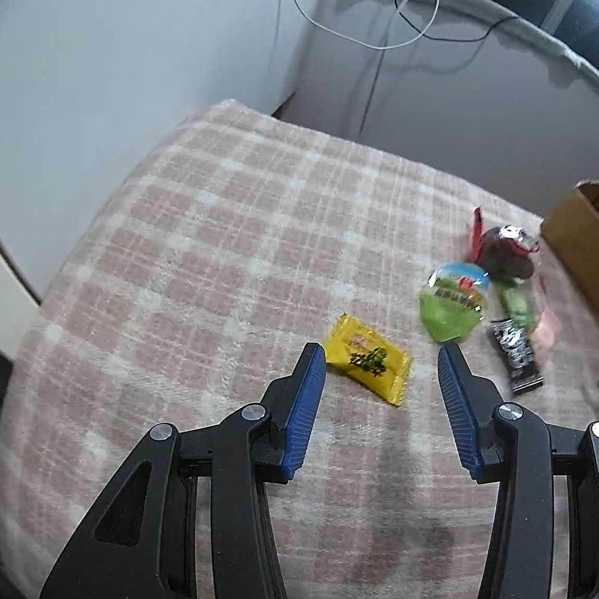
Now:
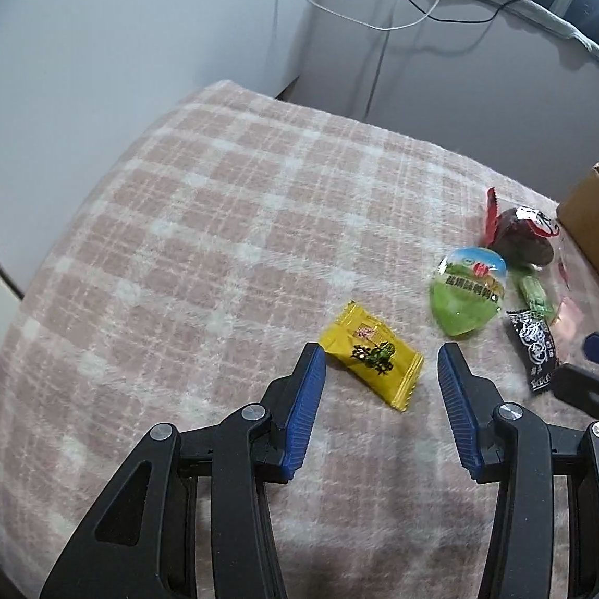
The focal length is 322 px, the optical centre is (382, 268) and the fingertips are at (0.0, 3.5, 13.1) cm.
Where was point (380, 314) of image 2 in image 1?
[377, 322]
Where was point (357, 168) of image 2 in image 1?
[355, 188]
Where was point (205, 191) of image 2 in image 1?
[217, 208]
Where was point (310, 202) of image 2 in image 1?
[313, 221]
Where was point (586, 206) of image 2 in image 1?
[567, 223]
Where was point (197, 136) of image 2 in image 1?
[207, 155]
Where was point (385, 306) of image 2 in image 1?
[380, 315]
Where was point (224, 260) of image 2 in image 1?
[238, 273]
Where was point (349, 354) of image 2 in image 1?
[347, 361]
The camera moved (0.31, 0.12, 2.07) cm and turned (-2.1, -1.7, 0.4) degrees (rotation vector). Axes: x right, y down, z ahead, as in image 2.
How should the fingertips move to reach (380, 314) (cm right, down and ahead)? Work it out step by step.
Match in image 1: (377, 322)
Lens distortion: small
Without the rotation = (377, 322) rotated by (2.1, 1.7, -0.4) degrees = (387, 310)
Shift in x = 387 - 380 = 7 px, too small to triangulate
Estimated depth ≈ 15.2 cm
Right of the camera = (x - centre x) * depth / focal length = (380 - 382) * 15.2 / 322 = -0.1 cm
Down from the camera = (y - centre y) * depth / focal length = (314 - 268) * 15.2 / 322 = 2.2 cm
From the fingertips = (right, down, depth) - fingertips = (-0.1, 2.2, 15.2) - (0.0, 3.5, 13.1) = (-0.1, -1.3, 2.1) cm
Between the fingers? no
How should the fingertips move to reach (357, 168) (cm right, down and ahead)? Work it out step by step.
Match in image 1: (355, 188)
Lens distortion: small
Without the rotation = (355, 188) rotated by (2.1, 1.7, -0.4) degrees = (364, 176)
Shift in y = 176 - 168 = 8 px, too small to triangulate
Estimated depth ≈ 21.0 cm
Right of the camera ≈ -1.7 cm
Down from the camera ≈ -6.8 cm
From the fingertips = (right, down, depth) - fingertips = (-1.7, -6.8, 21.0) - (0.0, 3.5, 13.1) = (-1.7, -10.3, 7.9) cm
Between the fingers? no
